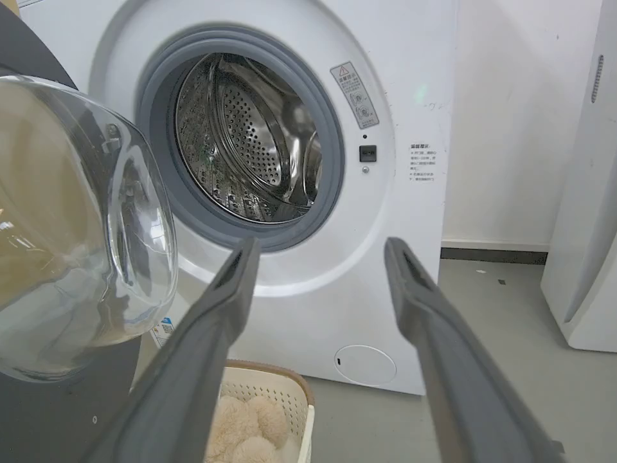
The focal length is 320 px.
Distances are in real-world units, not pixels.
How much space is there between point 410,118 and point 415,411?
0.525 m

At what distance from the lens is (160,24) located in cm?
41.1

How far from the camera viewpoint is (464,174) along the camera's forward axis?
2.786ft

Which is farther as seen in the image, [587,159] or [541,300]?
[541,300]

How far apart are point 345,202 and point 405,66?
0.615 feet

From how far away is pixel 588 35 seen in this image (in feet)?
2.087

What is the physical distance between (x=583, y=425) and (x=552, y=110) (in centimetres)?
66.3

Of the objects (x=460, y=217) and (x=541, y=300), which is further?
(x=460, y=217)

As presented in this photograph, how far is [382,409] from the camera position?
1.953ft

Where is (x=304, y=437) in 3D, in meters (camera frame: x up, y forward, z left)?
(-0.262, 0.401, 0.004)

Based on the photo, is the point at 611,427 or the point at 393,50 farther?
the point at 611,427

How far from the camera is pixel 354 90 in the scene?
0.378 m

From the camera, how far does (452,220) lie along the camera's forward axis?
916 millimetres

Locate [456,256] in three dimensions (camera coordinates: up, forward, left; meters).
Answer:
(-0.076, 0.969, -0.458)

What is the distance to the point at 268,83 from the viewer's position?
0.757 meters

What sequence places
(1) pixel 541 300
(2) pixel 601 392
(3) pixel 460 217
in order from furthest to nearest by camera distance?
(3) pixel 460 217 > (1) pixel 541 300 > (2) pixel 601 392

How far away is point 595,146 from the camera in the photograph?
0.533 meters

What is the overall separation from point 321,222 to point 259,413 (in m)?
0.331

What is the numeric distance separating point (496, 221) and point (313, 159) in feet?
1.797

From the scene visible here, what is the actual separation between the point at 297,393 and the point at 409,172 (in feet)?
1.256

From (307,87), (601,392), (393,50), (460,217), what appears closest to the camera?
(393,50)

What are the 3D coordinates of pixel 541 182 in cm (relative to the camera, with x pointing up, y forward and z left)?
(12.7, 79.5, -60.6)

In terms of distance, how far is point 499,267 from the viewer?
921 millimetres
